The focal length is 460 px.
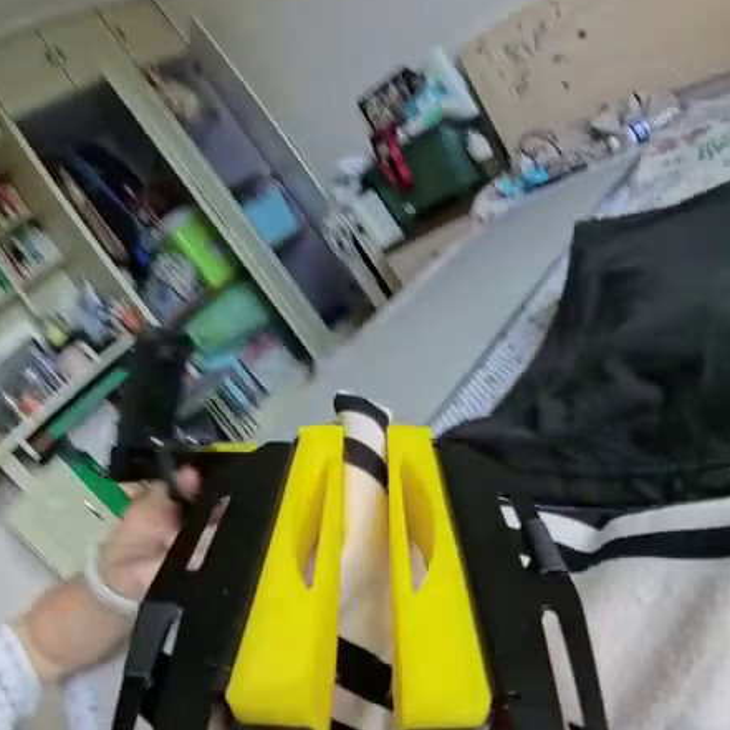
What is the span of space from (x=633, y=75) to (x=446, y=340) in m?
1.823

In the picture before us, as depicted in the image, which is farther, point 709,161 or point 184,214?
point 184,214

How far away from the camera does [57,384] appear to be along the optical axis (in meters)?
2.218

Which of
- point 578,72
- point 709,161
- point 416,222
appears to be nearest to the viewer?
point 709,161

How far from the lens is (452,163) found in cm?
213.0

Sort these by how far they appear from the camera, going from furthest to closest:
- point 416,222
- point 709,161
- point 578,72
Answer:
point 416,222
point 578,72
point 709,161

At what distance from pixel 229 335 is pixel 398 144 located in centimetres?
147.8

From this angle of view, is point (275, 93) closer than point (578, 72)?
No

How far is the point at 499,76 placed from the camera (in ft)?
6.540

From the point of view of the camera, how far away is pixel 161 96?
2.752 metres

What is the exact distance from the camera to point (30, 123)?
2220 millimetres

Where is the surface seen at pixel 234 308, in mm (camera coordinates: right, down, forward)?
(-817, -366, 2875)

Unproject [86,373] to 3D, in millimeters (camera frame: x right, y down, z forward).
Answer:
(-1509, 3, 2285)

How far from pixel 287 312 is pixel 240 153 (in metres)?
1.291

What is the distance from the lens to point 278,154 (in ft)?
9.905

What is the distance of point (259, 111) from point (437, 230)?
65.70 inches

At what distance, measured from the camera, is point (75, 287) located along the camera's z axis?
2782mm

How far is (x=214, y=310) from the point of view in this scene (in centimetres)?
282.4

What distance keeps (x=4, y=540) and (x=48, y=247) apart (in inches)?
73.47

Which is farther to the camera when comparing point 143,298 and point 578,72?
point 143,298

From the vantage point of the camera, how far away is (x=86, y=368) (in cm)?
233.0

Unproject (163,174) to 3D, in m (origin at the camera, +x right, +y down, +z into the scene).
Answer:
(-1.388, -1.362, 2.988)

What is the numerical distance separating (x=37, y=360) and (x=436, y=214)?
7.244 feet
